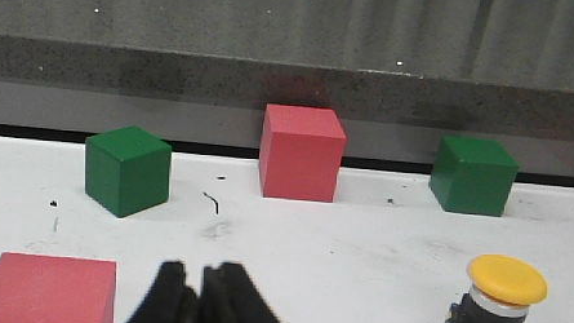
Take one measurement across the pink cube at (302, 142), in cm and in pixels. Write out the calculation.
True size: about 7.8 cm
Edges: (298, 198), (306, 108)
Size in pixels = sqrt((306 - 298)^2 + (198 - 108)^2) = 90 px
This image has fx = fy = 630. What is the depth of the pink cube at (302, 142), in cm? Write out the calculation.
Depth = focal length * true size / size in pixels = 630 * 7.8 / 90 = 54.6 cm
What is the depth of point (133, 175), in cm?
46.5
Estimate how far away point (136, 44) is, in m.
0.552
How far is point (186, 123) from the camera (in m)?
0.578
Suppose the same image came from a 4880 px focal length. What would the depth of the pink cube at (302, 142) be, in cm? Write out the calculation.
Depth = focal length * true size / size in pixels = 4880 * 7.8 / 90 = 422.9 cm
